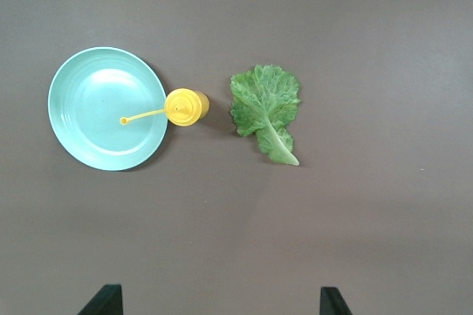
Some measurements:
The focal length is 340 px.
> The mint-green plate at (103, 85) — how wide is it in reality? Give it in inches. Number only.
6.9
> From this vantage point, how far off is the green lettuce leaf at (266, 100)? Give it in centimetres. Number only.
54.4
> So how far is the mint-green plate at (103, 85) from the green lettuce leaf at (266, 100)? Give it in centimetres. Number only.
27.2
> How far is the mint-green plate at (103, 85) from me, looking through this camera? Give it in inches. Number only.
22.0
